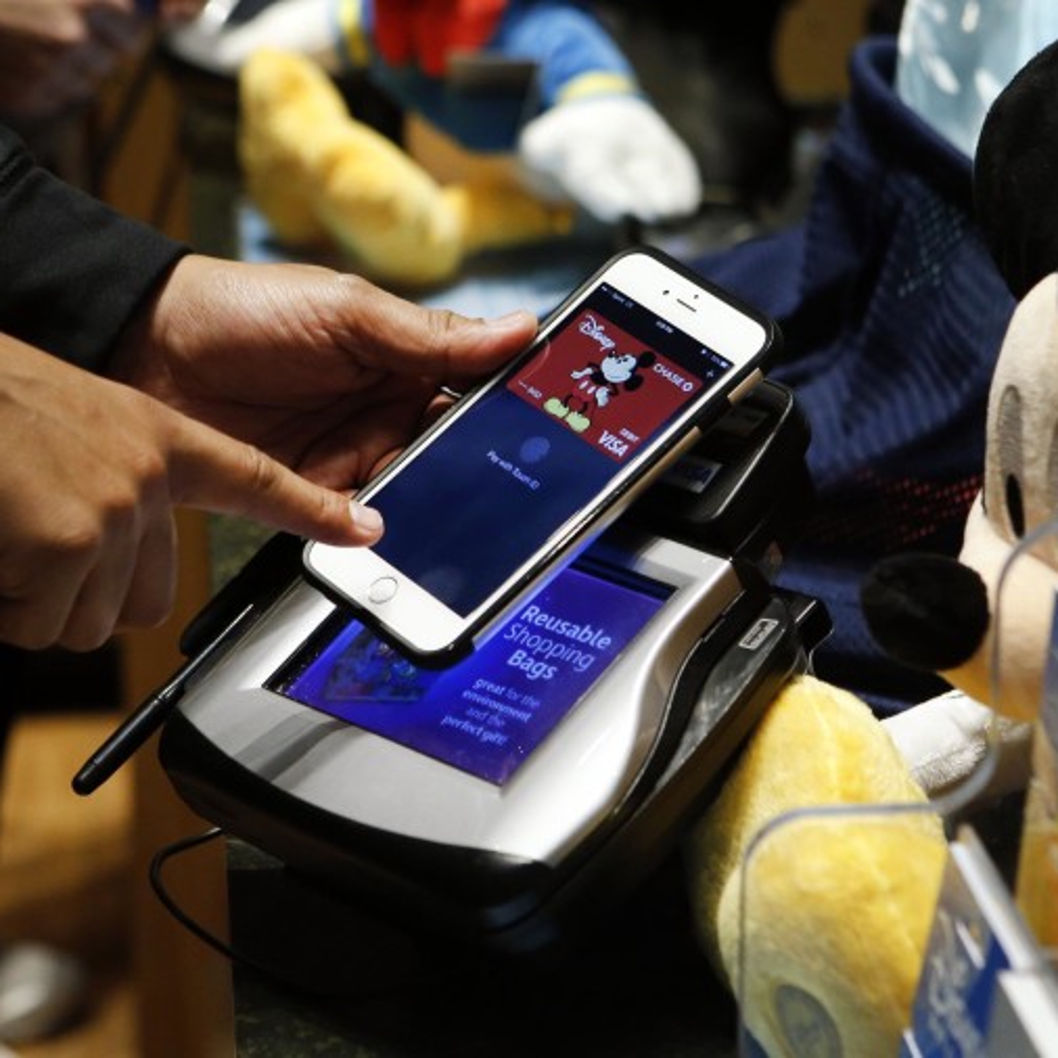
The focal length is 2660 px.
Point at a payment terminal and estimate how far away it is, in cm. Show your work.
Location: (511, 714)
Edge pixels: (222, 826), (812, 601)
Size in pixels = sqrt((812 - 222)^2 + (826 - 601)^2) = 631 px
True size ≈ 17.2 cm
Distance from the camera = focal length * true size / size in pixels = 2660 * 17.2 / 631 = 72.5 cm
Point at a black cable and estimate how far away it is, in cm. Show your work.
Location: (228, 946)
Edge pixels: (151, 862), (379, 998)
Size in pixels = sqrt((379 - 151)^2 + (998 - 862)^2) = 265 px
True size ≈ 7.6 cm
Distance from the camera = focal length * true size / size in pixels = 2660 * 7.6 / 265 = 76.3 cm
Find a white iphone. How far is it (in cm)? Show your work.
Location: (546, 454)
Edge pixels: (362, 617), (726, 295)
Size in pixels = sqrt((726 - 362)^2 + (617 - 295)^2) = 486 px
True size ≈ 14.1 cm
Distance from the camera = focal length * true size / size in pixels = 2660 * 14.1 / 486 = 77.2 cm
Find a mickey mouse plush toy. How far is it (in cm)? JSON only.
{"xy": [1044, 364], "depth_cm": 65.2}
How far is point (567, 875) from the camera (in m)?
0.69
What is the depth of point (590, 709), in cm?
71.0
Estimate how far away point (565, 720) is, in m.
0.71
